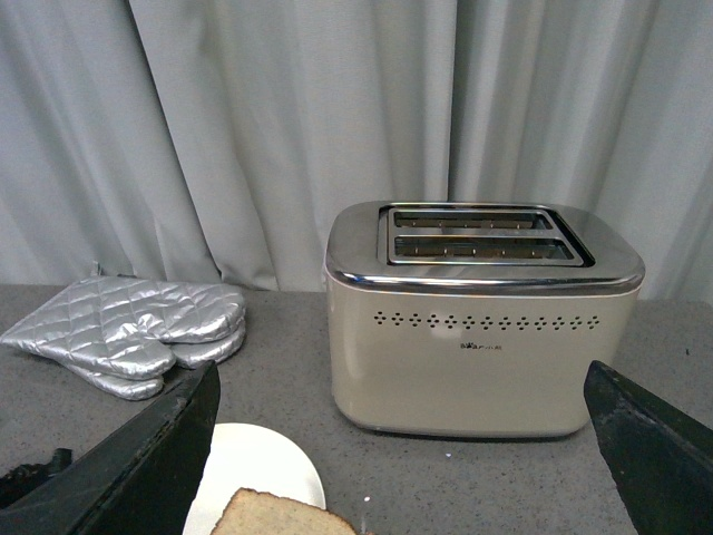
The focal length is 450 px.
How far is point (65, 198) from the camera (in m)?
0.590
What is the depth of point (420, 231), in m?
0.387
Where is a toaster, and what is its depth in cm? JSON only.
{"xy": [474, 312], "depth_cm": 32.9}
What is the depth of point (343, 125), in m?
0.501
